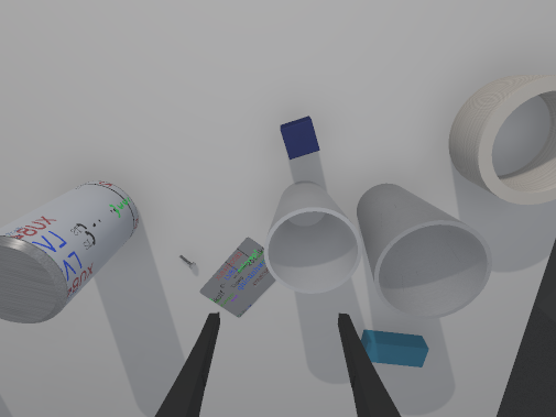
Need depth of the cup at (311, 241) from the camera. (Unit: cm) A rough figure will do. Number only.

30

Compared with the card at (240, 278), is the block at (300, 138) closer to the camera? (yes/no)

Yes

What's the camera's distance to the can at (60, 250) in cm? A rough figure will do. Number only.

21

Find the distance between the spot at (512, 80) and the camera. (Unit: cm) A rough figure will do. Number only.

25

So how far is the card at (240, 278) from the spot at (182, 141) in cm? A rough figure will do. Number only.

15

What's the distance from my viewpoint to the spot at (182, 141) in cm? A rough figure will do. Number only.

30

